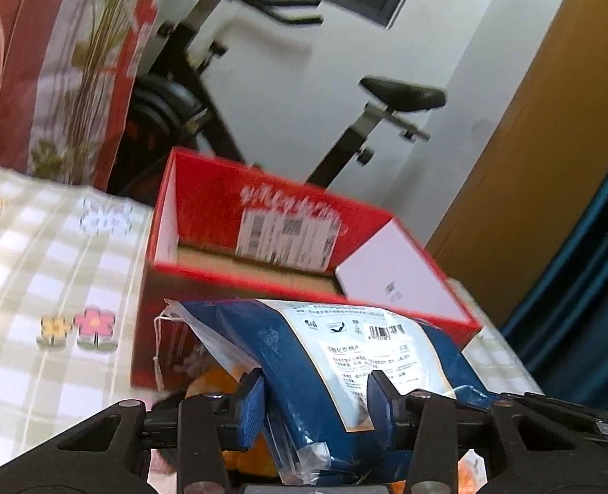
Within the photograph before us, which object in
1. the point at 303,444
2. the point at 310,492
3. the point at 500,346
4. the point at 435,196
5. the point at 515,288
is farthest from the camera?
the point at 435,196

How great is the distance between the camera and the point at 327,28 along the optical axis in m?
1.181

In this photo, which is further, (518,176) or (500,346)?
(518,176)

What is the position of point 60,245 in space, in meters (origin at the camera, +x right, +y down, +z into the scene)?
(-0.282, -0.009, 0.382)

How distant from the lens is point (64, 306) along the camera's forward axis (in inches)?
12.42

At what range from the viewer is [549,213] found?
0.786 metres

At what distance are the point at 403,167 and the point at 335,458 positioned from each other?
1356 millimetres

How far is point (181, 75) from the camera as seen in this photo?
99.9 centimetres

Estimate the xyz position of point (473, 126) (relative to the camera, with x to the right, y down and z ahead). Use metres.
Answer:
(0.476, -0.354, 0.989)

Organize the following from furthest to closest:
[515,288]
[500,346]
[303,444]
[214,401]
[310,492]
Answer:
[515,288]
[500,346]
[303,444]
[214,401]
[310,492]

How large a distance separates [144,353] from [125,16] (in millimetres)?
802

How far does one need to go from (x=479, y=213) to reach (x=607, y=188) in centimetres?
35.3

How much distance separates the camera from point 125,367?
0.961 feet

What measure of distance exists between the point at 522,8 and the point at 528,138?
53.1cm

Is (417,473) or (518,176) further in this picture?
(518,176)

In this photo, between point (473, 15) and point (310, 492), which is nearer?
point (310, 492)

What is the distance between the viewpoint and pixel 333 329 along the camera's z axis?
17.0 cm

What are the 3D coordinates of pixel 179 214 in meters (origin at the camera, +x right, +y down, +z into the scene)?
(-0.150, -0.041, 0.448)

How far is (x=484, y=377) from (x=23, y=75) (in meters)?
0.889

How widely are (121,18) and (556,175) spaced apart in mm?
1046

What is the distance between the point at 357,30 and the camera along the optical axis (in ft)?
3.876

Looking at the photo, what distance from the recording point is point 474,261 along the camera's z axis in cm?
86.3

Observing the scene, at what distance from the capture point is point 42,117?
0.598m
